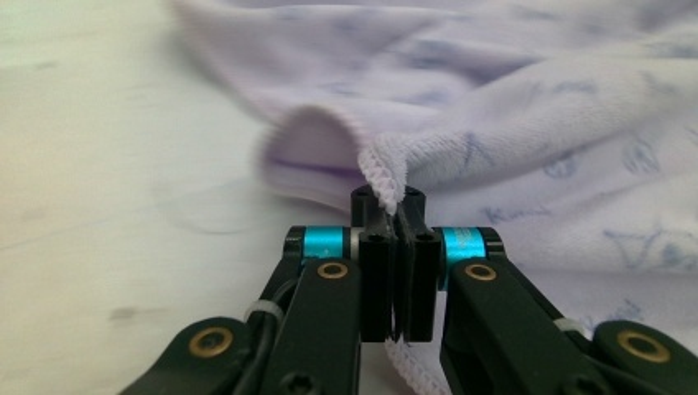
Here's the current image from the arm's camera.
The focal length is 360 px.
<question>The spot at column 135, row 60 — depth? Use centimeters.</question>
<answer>19.3</answer>
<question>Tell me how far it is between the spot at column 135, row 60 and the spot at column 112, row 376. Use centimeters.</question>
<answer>16.4</answer>
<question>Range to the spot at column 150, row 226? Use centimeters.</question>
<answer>12.9</answer>
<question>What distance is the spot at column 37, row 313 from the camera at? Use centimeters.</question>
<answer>10.8</answer>
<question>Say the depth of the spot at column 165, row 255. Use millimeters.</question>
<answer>123</answer>
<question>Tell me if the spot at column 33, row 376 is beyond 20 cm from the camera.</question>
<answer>no</answer>
